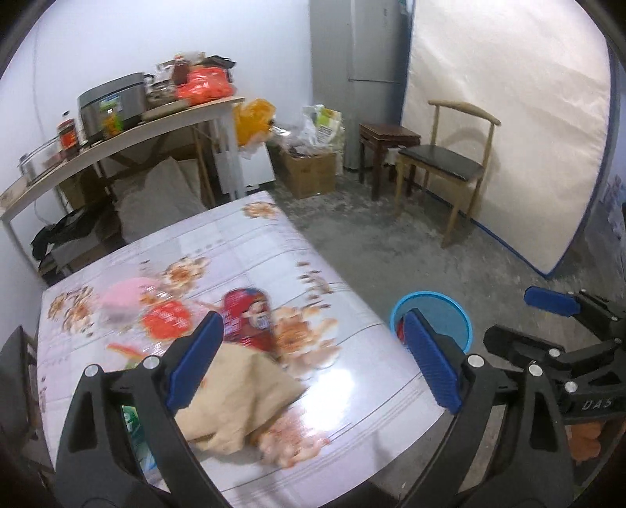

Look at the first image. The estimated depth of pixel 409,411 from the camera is 209 millimeters.
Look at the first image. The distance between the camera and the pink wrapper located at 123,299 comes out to 287 millimeters.
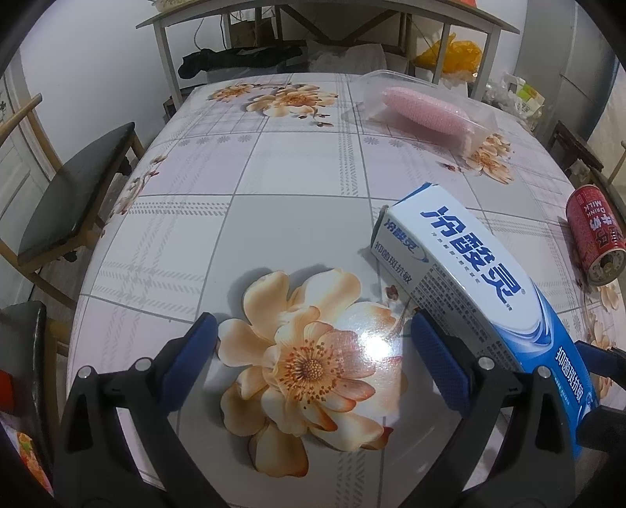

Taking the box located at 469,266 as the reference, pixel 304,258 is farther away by 43 millimeters.
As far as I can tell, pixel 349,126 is 229 millimeters from the camera.
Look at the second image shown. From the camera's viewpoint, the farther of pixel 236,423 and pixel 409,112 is pixel 409,112.
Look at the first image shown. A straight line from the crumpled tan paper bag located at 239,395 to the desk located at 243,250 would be 293 millimeters long.
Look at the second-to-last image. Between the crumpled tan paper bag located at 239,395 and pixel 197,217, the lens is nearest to the crumpled tan paper bag located at 239,395.
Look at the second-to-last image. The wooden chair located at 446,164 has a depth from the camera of 970 millimeters.
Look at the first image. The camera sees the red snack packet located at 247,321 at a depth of 245 millimeters.
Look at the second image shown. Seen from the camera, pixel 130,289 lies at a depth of 123 millimeters.
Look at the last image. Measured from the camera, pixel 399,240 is 114 millimeters away.
